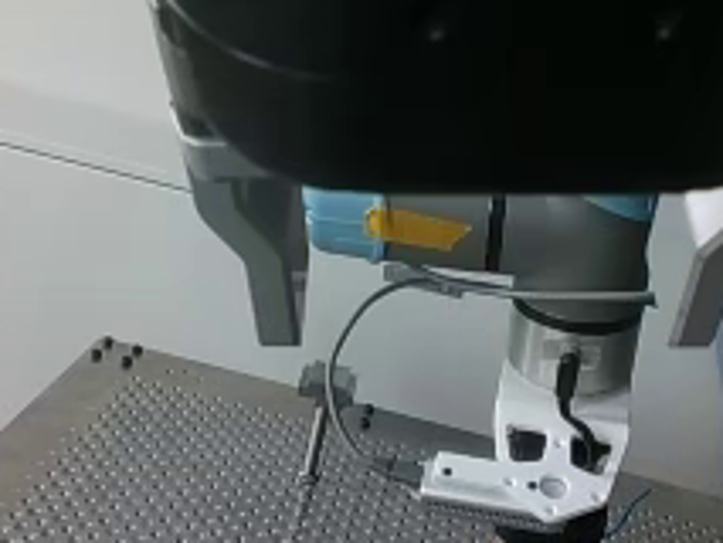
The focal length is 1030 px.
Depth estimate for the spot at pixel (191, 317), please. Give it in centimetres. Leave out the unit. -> 152.9
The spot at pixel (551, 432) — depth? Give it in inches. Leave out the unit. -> 21.6
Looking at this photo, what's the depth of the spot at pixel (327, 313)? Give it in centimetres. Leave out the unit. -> 149.2
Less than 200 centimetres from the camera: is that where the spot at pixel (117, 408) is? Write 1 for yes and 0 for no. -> 1
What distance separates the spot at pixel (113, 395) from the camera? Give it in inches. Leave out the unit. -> 37.7
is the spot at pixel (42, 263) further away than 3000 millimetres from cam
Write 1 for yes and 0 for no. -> 0
